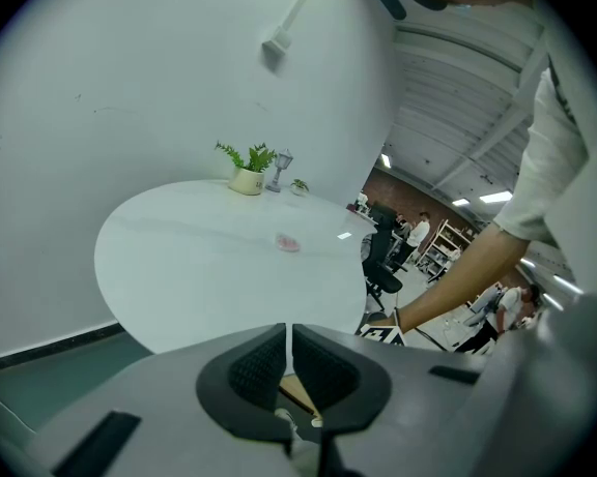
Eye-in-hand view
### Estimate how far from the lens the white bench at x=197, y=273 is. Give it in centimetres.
I'd estimate 17 cm.

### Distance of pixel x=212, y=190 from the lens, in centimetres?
Roughly 42 cm.

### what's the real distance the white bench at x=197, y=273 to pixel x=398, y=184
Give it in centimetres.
My estimate is 558 cm.

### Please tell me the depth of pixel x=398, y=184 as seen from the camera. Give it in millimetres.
Roughly 4357 mm from the viewpoint.

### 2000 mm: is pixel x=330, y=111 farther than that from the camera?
No.

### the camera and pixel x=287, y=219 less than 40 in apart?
Yes.

